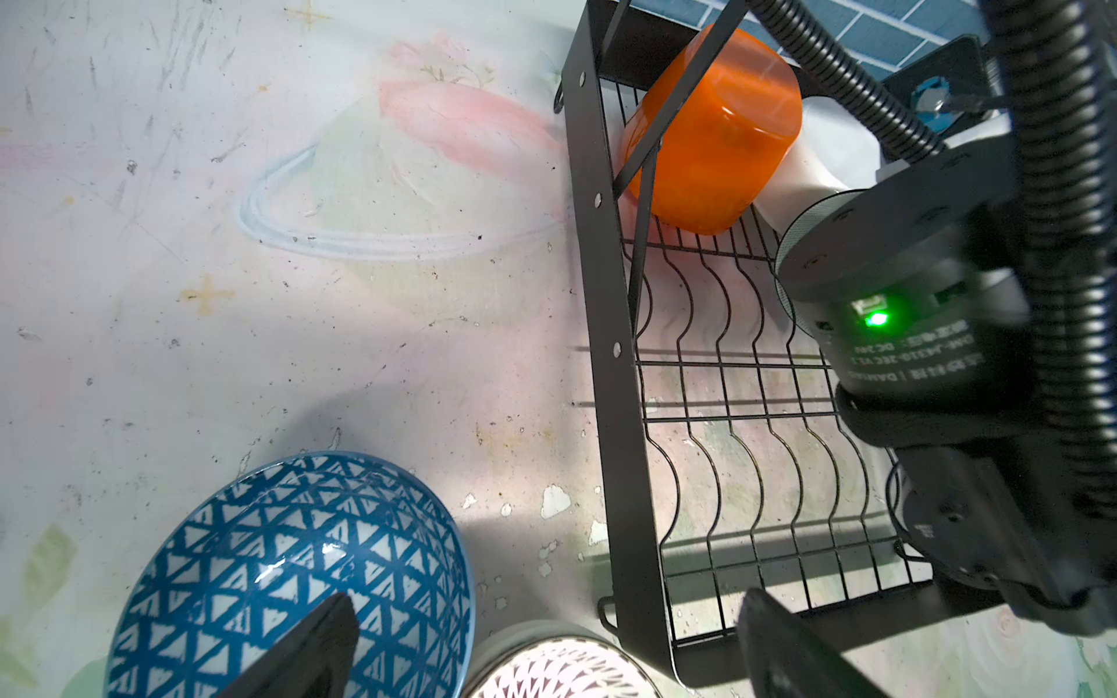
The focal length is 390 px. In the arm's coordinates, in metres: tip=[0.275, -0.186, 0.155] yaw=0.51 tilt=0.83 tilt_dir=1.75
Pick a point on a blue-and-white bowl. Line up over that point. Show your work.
Blue-and-white bowl: at (290, 574)
Spot straight below the gripper: (462, 545)
Gap right in the picture ~ -0.081 m
Gap up in the picture ~ -0.007 m
Picture right, in the arm's axes = (cos(yaw), sin(yaw)) = (cos(0.51), sin(0.51)) = (0.873, 0.488)
Picture up, in the arm's axes = (-sin(yaw), cos(yaw)) = (-0.488, 0.873)
Move = gap right * picture right + gap up * picture up = -0.081 * (0.873, 0.488) + (-0.007) * (-0.488, 0.873) = (-0.067, -0.046) m
Goal = tip + move = (0.275, -0.186) + (-0.067, -0.046) = (0.208, -0.232) m
Distance to move = sqrt((-0.067)**2 + (-0.046)**2) = 0.081 m
Lined up before moving (within 0.02 m)? 0.081 >= 0.02, so no
